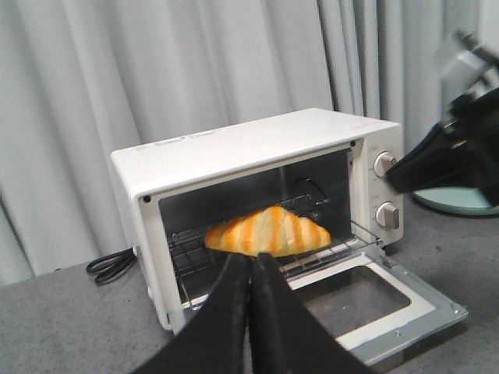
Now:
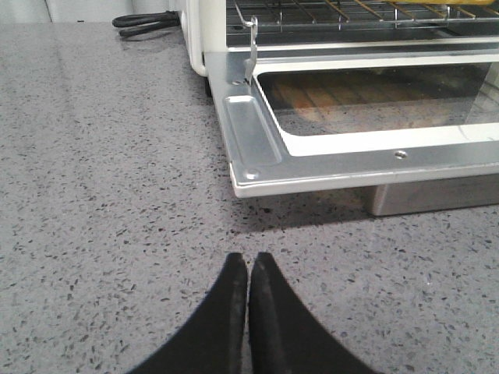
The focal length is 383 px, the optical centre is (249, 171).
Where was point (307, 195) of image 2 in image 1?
out of view
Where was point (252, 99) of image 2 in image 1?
hidden
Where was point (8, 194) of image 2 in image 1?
out of view
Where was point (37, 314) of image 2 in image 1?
out of view
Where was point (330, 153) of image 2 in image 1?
out of view
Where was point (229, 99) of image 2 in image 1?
hidden
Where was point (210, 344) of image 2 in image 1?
on the gripper
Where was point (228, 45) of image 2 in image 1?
[182, 303]
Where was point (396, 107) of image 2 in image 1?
hidden
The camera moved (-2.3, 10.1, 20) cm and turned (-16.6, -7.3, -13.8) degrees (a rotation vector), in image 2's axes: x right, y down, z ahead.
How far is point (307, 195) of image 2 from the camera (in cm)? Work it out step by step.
In image 1: out of view, so can't triangulate
Estimated depth ~ 22.0 cm
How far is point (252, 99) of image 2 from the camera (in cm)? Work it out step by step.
In image 1: hidden, so can't triangulate
Estimated depth ~ 24.0 cm
